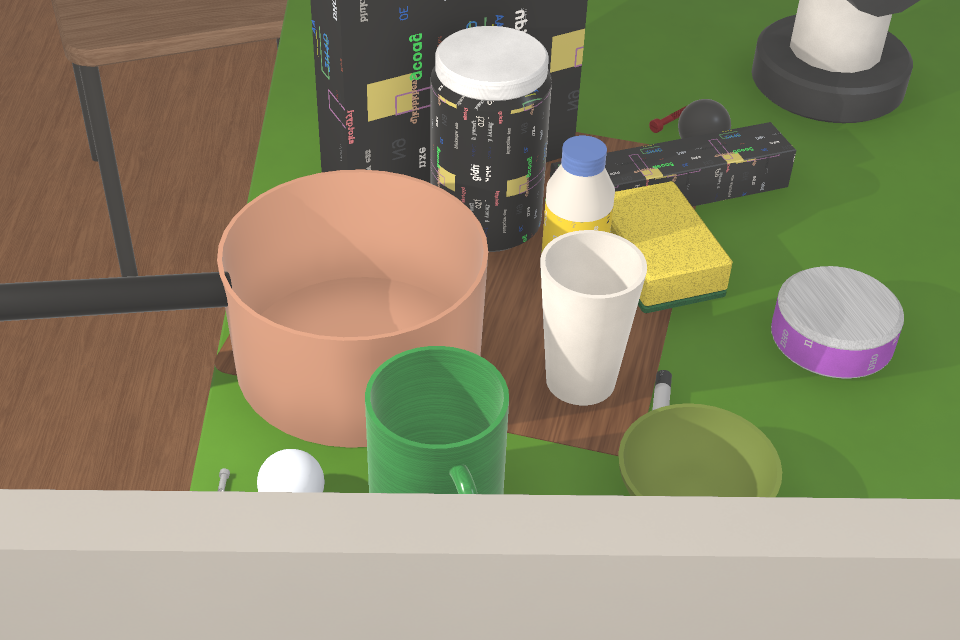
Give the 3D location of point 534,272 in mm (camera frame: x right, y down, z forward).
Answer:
(40, -35, 968)

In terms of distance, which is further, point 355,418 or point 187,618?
point 355,418

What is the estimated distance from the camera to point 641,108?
1135 millimetres

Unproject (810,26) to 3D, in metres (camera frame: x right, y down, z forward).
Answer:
(0.278, -0.247, 1.112)

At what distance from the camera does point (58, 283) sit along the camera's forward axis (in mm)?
774

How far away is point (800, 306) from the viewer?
896mm

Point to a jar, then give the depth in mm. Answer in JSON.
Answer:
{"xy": [492, 128], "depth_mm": 903}

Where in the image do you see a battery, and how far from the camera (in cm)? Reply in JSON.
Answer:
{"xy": [662, 389], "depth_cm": 86.7}

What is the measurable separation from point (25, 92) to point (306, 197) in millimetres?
2038

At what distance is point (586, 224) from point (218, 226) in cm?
160.5

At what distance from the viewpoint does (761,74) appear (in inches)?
45.15

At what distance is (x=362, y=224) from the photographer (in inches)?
36.29

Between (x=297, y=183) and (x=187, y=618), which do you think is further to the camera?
(x=297, y=183)

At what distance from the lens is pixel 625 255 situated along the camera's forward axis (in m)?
0.84

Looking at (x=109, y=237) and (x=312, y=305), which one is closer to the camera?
(x=312, y=305)

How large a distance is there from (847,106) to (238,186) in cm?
159.1

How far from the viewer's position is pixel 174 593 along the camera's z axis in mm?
350

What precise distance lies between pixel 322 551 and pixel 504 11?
0.68 meters

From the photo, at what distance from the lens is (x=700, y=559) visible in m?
0.34
